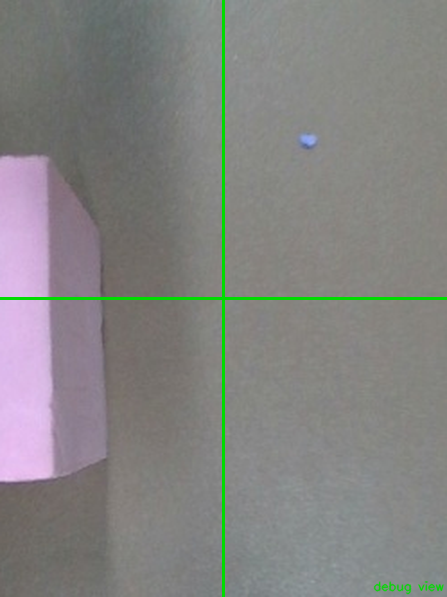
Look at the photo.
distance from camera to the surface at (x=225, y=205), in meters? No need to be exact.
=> approximately 0.20 metres
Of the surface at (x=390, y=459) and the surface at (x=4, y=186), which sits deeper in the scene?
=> the surface at (x=390, y=459)
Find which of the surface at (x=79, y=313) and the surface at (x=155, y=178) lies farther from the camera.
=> the surface at (x=155, y=178)
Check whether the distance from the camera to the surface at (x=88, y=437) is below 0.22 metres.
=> yes
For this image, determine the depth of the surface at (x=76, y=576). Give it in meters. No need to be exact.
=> approximately 0.18 metres
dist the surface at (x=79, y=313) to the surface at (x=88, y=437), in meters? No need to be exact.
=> approximately 0.03 metres
